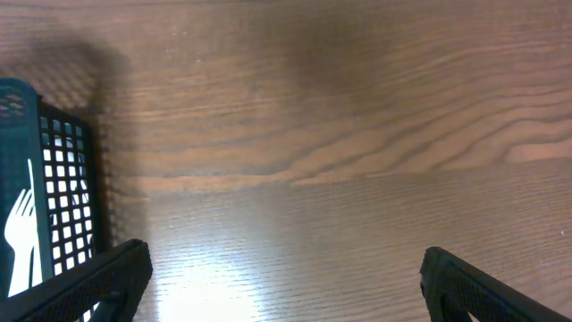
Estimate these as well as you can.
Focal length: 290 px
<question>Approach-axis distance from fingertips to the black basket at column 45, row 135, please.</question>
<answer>Approx. 13.9 centimetres.</answer>
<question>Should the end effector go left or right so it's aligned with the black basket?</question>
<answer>That's left.</answer>
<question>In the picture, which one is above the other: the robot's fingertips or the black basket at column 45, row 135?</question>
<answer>The black basket at column 45, row 135 appears above the robot's fingertips in the picture.</answer>
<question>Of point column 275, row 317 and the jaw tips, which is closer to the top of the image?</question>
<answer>The jaw tips are closer to the top edge than point column 275, row 317.</answer>
